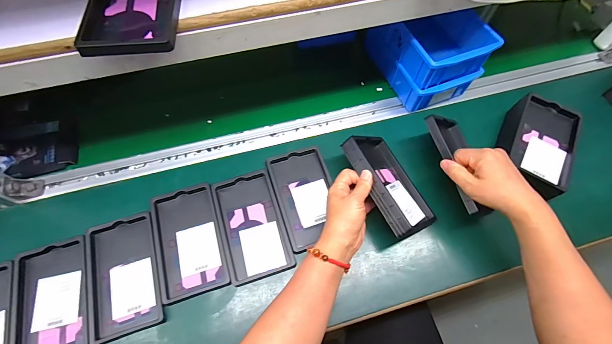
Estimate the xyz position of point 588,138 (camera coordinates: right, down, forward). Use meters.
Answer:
(0.506, -0.061, 0.544)

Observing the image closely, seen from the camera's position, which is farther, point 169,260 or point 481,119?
point 481,119

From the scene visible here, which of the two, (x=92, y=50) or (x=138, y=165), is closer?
(x=92, y=50)

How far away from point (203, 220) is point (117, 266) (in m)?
0.14

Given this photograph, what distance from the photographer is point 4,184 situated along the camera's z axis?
0.46m

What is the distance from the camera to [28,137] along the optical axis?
507mm

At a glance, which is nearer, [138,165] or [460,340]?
[138,165]

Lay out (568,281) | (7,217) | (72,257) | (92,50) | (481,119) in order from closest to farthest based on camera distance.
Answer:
(92,50), (568,281), (72,257), (7,217), (481,119)

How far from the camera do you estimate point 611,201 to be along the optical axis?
0.50m

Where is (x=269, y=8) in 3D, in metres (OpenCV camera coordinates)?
(-0.042, -0.189, 0.351)

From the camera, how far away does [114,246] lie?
17.56 inches

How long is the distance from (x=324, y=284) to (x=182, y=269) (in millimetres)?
208

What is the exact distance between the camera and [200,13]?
357 millimetres

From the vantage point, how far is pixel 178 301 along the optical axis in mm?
416

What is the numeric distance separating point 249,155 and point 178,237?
17.9 cm

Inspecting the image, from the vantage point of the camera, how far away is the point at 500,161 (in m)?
0.39

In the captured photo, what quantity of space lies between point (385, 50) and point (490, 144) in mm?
268

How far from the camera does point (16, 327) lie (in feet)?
1.29

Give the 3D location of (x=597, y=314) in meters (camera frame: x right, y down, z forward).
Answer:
(0.317, 0.155, 0.331)

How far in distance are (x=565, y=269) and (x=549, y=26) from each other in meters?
0.74

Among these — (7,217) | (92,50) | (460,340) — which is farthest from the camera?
(460,340)

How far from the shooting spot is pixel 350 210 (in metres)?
0.39

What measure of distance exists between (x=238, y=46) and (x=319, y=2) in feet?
0.37
